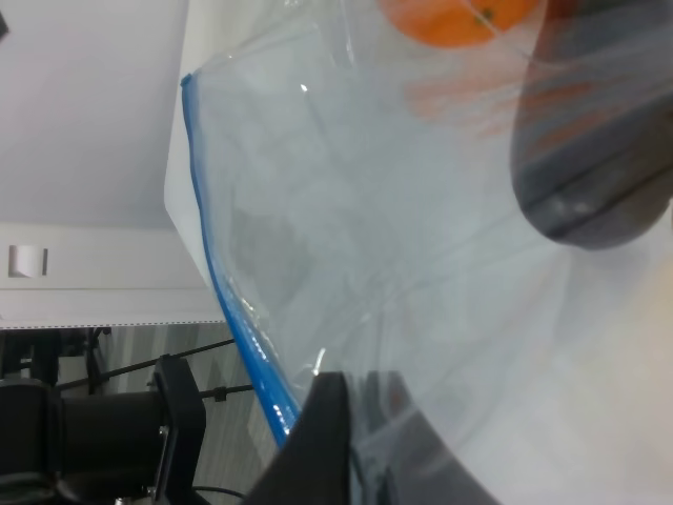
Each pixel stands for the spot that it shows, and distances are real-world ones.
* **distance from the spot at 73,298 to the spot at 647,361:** 162.8 cm.
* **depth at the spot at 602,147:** 26.0 cm.
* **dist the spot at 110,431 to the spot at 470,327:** 42.2 cm.
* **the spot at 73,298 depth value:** 165.9 cm.
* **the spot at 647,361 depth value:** 24.1 cm.
